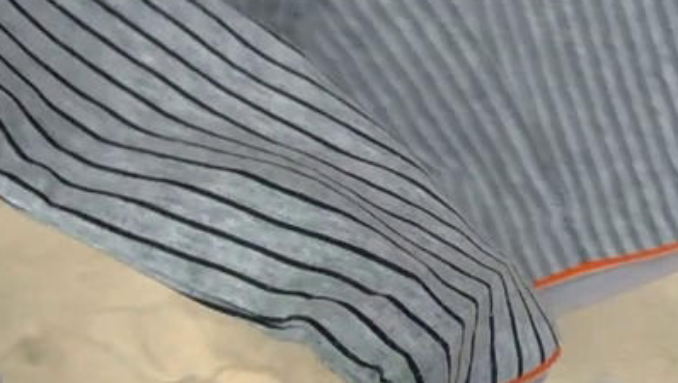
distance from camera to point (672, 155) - 238 millimeters
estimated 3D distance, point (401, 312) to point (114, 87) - 72 millimeters
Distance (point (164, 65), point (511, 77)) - 131 millimeters
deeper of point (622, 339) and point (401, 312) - Point (622, 339)
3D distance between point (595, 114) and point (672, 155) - 30 millimeters
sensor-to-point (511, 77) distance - 246 millimeters
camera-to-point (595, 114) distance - 242 millimeters
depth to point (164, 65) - 154 millimeters
